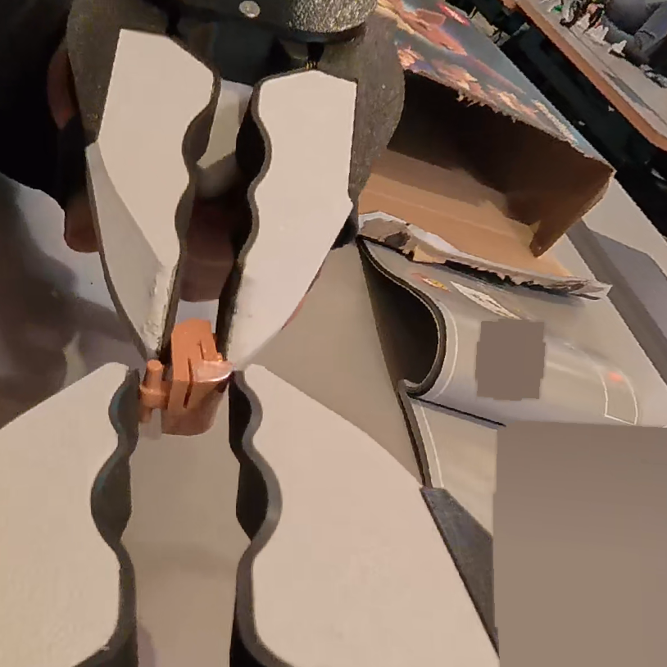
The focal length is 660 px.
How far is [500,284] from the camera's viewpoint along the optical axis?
51.8 centimetres

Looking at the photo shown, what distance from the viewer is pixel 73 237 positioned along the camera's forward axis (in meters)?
0.204

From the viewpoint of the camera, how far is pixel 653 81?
3285mm

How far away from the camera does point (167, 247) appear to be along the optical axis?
0.148 meters

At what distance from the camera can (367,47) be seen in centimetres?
20.8

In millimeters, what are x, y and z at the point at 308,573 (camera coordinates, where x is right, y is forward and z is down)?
(-4, 79, 30)

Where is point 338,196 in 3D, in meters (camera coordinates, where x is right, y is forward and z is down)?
(-0.002, 0.175, -0.033)

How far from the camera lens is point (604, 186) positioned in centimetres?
56.8

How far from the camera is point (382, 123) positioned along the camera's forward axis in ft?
0.636

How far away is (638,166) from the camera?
264.2cm

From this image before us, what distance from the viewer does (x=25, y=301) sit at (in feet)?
0.833
